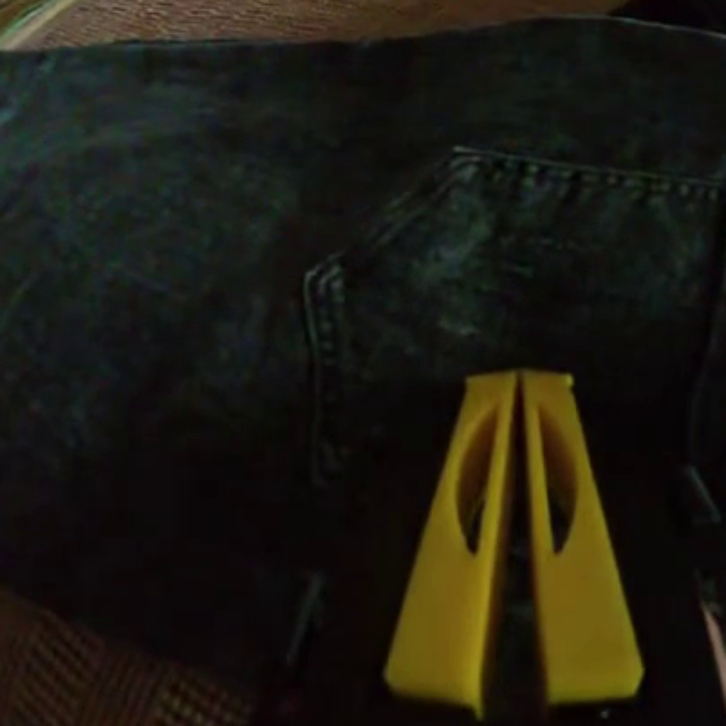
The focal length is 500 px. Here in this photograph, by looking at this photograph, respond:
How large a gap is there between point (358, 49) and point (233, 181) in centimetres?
14.2

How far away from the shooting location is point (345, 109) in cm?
30.8

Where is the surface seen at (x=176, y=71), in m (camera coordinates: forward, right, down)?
(0.391, -0.171, -0.238)

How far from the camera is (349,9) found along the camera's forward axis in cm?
41.7

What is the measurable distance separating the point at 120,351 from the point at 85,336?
0.088ft

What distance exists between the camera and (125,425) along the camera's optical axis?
0.242 metres

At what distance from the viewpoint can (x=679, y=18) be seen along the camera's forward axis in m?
0.233

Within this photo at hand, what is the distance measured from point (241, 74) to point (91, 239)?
17.1cm

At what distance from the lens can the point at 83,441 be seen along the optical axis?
242 millimetres

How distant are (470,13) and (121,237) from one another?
0.341m

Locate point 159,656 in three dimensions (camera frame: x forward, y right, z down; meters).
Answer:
(0.200, -0.097, 0.123)

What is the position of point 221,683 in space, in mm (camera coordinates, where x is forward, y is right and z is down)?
(198, -70, 134)

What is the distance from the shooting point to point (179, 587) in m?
0.200

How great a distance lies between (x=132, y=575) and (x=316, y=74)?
32.3 centimetres

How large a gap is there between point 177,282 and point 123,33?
412mm

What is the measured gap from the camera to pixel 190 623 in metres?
0.196

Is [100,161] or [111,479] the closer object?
[111,479]

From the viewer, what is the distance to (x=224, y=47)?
0.395 m

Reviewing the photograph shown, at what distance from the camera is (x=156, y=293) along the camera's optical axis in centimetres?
26.8
